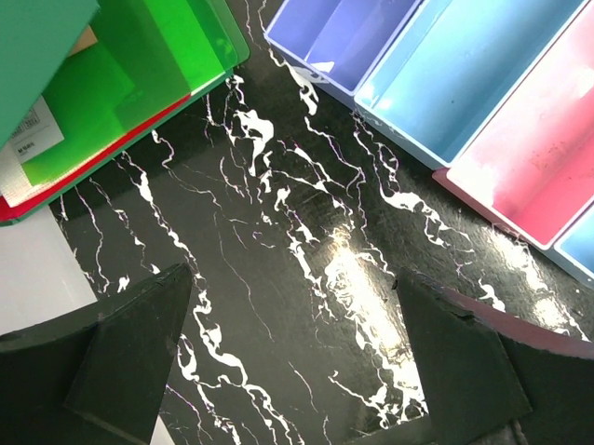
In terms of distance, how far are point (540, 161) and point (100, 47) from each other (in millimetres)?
387

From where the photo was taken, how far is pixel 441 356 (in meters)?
0.105

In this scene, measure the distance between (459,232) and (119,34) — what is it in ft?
1.134

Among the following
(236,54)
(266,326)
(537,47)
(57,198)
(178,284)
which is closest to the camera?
(178,284)

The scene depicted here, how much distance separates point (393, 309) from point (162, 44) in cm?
31.0

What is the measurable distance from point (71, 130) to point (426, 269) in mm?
349

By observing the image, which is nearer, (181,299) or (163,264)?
(181,299)

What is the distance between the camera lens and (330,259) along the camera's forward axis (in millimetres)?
316

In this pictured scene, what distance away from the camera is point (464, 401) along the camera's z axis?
0.091 metres

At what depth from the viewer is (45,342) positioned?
6.9 centimetres

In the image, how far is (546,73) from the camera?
262mm

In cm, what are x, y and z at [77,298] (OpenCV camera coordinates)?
(-23.1, 8.0, 37.9)

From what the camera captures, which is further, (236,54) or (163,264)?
(163,264)

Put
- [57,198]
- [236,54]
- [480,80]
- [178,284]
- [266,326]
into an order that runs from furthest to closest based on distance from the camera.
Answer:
[57,198]
[266,326]
[236,54]
[480,80]
[178,284]

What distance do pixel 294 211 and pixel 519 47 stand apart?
8.31 inches

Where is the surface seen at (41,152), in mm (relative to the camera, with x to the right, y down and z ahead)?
(-245, -67, 345)

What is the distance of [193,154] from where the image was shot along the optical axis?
1.098 ft

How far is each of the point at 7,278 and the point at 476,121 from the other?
17.06 inches

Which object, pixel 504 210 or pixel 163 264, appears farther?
pixel 163 264

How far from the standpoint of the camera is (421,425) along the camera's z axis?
0.313 m

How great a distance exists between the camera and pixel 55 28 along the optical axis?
193 millimetres

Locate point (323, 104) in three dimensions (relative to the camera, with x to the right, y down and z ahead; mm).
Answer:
(22, -98, 303)

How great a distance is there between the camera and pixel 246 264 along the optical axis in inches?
13.16
